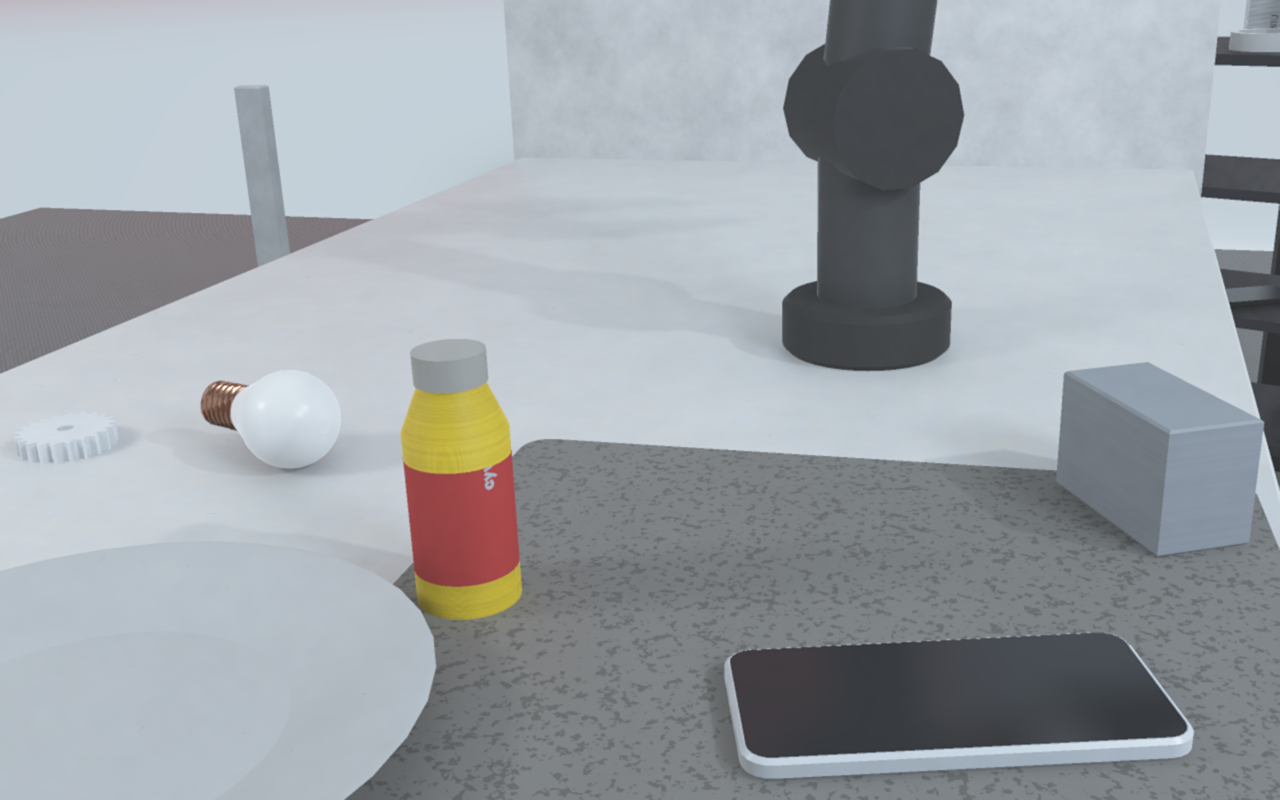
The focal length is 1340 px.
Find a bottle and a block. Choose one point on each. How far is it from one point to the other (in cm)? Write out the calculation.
Bottle: at (459, 484), depth ≈ 52.6 cm
Block: at (1159, 457), depth ≈ 56.4 cm
Offset across the image ≈ 29.1 cm
Depth offset = 56.4 − 52.6 = 3.8 cm
Distance = √(offset across the image² + depth offset²) = √(29.1² + 3.8²) = 29.3 cm
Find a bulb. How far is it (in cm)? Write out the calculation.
Pixel: (277, 416)
Opposite edges: (264, 376), (279, 467)
Size in pixels = √((279 − 264)² + (467 − 376)²) = 92 px
Physical size ≈ 4.8 cm
Distance from the camera = focal length × physical size ÷ size in pixels = 1340 × 4.8 ÷ 92 = 69.9 cm
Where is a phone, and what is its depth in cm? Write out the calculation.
Pixel: (949, 706)
Opposite edges: (731, 716), (1166, 693)
Size in pixels = √((1166 − 731)² + (716 − 693)²) = 436 px
Physical size ≈ 15.0 cm
Distance from the camera = focal length × physical size ÷ size in pixels = 1340 × 15.0 ÷ 436 = 46.1 cm
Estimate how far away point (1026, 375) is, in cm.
81.2
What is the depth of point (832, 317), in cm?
82.6
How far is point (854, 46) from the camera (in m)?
0.790
